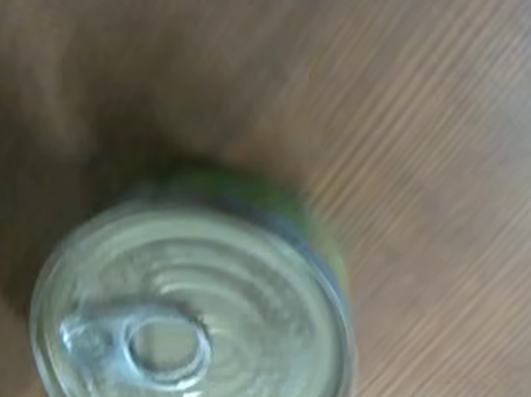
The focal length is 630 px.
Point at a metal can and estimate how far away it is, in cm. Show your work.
Location: (190, 322)
Edge pixels: (35, 350), (347, 309)
Size in the image = √((347 − 35)² + (350 − 309)²) = 315 px
True size ≈ 7.4 cm
Depth = focal length × true size / size in the image = 630 × 7.4 / 315 = 14.8 cm
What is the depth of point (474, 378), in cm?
17.8
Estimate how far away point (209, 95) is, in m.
0.15
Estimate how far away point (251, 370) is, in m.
0.15
